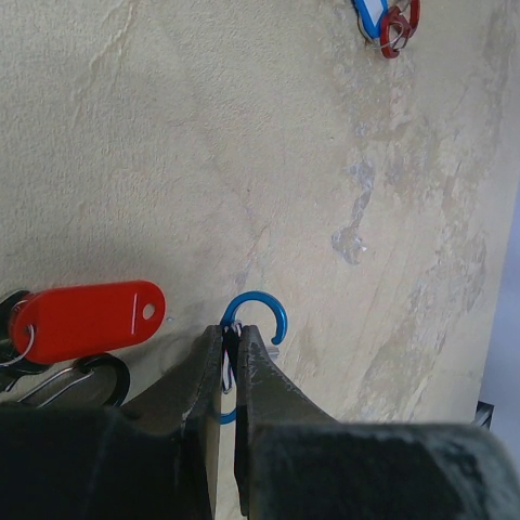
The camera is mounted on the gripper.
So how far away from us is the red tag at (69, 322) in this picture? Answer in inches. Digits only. 4.8
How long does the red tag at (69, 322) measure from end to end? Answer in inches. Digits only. 1.9
